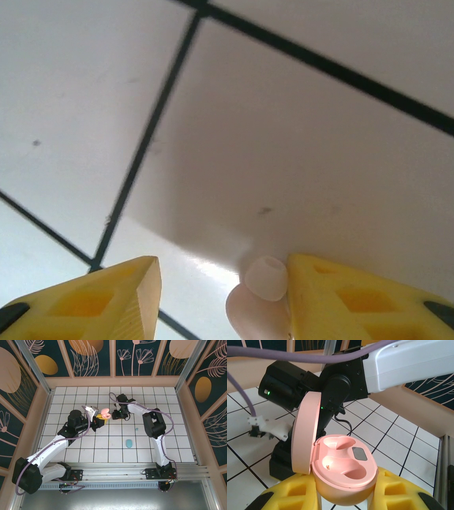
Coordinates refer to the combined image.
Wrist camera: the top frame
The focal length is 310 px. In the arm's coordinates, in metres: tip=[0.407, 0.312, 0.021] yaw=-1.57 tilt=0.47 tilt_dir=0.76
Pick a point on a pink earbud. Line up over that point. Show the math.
Pink earbud: at (264, 291)
Spot straight below the gripper: (229, 261)
Error right in the image ~ 0.012 m
Error up in the image ~ -0.003 m
Image right, in the arm's axes = (cos(yaw), sin(yaw)) = (cos(-1.57), sin(-1.57)) = (0.001, -1.000)
Image up, in the arm's axes = (-sin(yaw), cos(yaw)) = (1.000, 0.001)
Move = error right * image right + error up * image up = 0.012 * (0.001, -1.000) + (-0.003) * (1.000, 0.001) = (-0.003, -0.012) m
Goal = tip + move = (0.407, 0.312) + (-0.003, -0.012) = (0.404, 0.300) m
Length of the move = sqrt((-0.003)**2 + (-0.012)**2) = 0.012 m
Lined up to begin with (within 0.02 m)? 0.012 < 0.02, so yes
